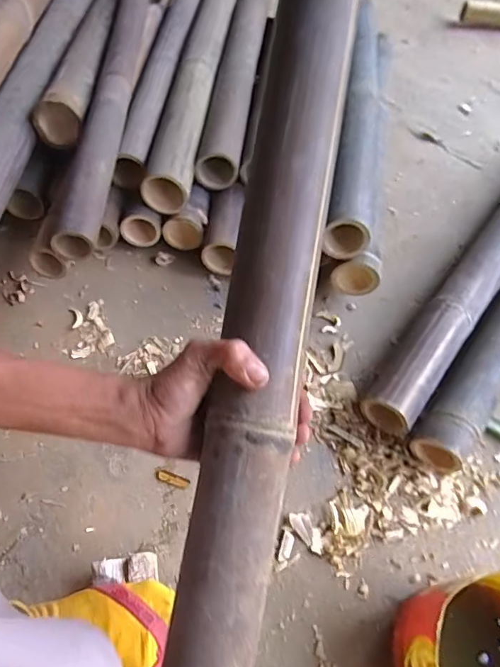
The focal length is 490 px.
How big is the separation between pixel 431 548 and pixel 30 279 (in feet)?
1.993

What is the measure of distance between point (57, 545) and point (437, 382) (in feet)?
1.538

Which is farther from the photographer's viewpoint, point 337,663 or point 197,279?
point 197,279

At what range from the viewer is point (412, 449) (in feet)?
1.913

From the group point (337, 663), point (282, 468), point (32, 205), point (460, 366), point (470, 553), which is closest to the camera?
point (282, 468)

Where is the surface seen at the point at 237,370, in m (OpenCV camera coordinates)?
(-0.010, 0.025, 0.308)

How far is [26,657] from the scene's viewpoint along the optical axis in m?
0.189

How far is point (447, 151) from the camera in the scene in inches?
35.10

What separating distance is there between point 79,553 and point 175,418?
11.16 inches

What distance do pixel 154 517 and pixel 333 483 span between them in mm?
209

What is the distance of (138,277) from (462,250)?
46.6cm

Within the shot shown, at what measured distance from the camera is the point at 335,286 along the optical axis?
67.1 cm

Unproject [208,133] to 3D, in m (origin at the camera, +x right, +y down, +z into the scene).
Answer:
(-0.065, -0.276, 0.699)

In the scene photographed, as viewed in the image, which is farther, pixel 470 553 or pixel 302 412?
pixel 470 553

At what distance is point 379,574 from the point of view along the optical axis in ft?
1.732

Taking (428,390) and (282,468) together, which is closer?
(282,468)

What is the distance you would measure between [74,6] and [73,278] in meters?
0.484

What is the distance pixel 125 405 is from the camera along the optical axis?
32.4 centimetres

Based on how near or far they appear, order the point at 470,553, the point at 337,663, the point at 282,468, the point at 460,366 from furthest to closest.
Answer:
the point at 460,366 → the point at 470,553 → the point at 337,663 → the point at 282,468

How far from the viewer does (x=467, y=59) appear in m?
1.048

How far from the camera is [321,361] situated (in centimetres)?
65.1

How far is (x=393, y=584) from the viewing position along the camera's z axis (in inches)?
20.68

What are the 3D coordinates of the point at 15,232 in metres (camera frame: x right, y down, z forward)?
(-0.371, -0.157, 0.722)
